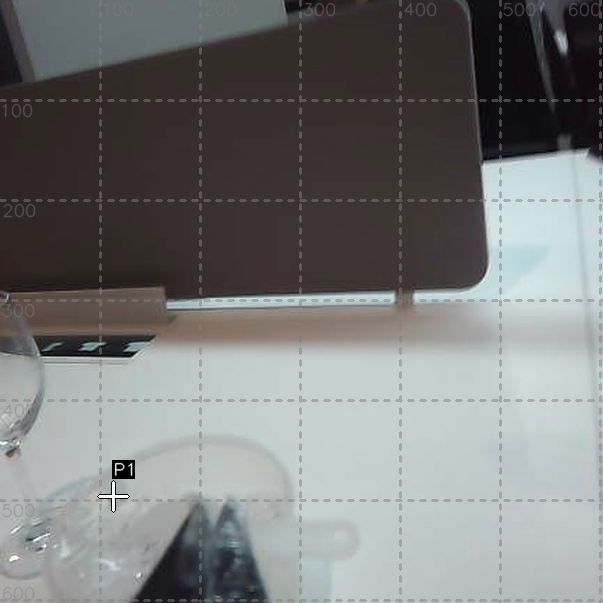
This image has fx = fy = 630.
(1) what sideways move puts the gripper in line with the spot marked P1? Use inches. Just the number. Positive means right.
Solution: -4.3
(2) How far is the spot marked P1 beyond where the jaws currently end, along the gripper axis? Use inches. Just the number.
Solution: 9.1
